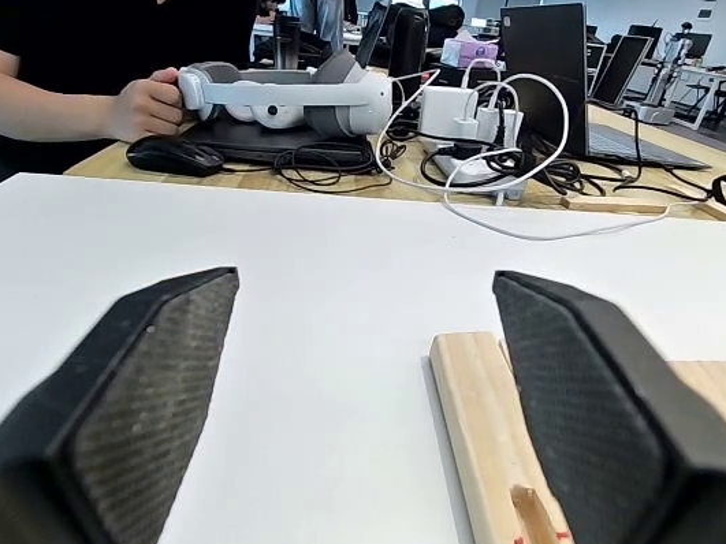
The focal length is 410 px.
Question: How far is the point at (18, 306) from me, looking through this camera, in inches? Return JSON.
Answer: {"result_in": 10.6}

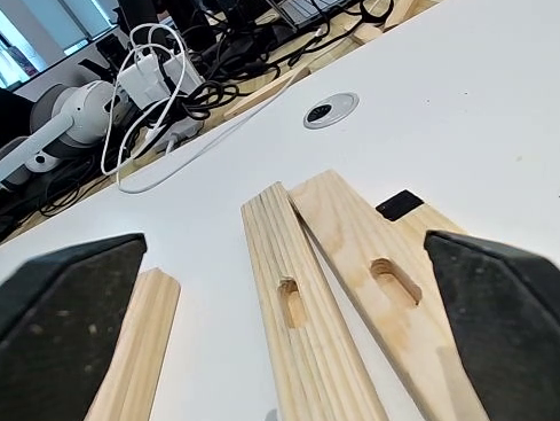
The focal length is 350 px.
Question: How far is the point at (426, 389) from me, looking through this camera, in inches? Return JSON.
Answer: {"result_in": 4.6}

